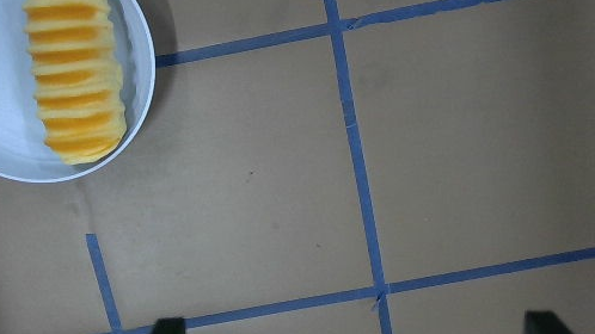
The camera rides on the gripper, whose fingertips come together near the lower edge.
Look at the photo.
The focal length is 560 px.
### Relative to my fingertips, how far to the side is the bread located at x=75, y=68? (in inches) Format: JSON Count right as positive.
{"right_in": -7.6}

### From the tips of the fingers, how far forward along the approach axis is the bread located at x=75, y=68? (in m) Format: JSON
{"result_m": 0.273}

